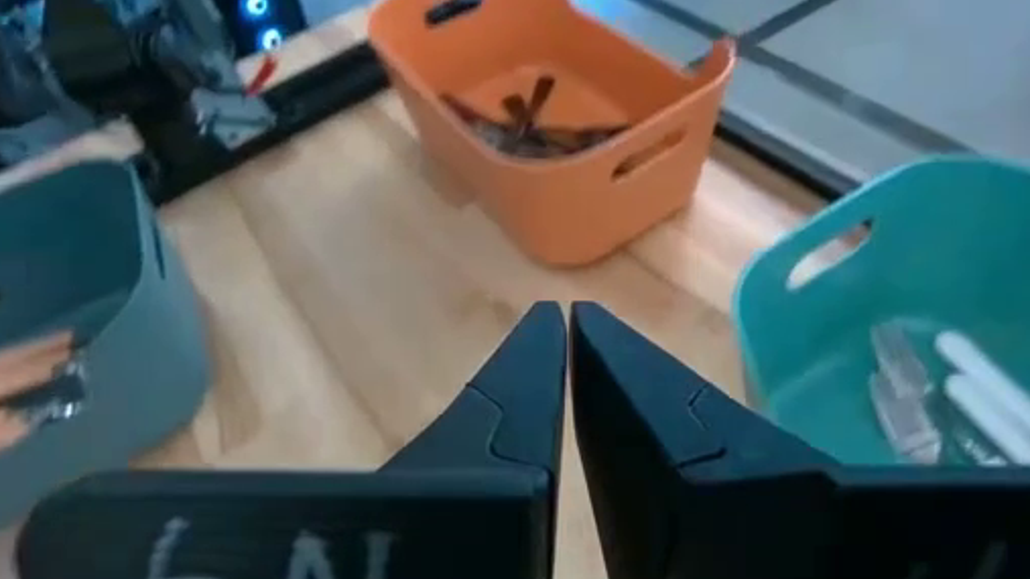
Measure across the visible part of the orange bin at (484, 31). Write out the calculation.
True size ≈ 29.2 cm
Edges: (369, 19), (695, 180)
Size in the image = sqrt((695 - 369)^2 + (180 - 19)^2) = 364 px
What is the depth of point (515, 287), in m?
0.48
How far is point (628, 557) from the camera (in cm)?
7.6
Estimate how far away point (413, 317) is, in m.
0.47
